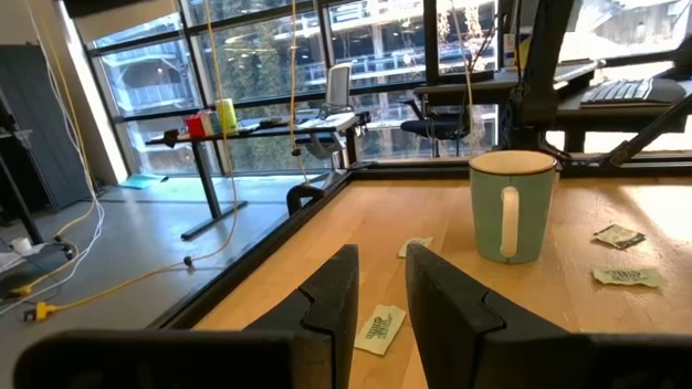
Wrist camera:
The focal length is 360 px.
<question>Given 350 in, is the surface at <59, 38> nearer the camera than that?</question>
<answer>yes</answer>
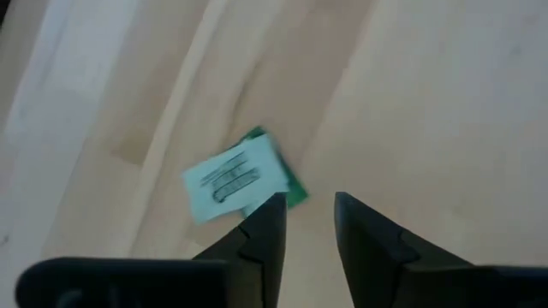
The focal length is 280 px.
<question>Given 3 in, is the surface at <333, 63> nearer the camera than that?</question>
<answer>no</answer>
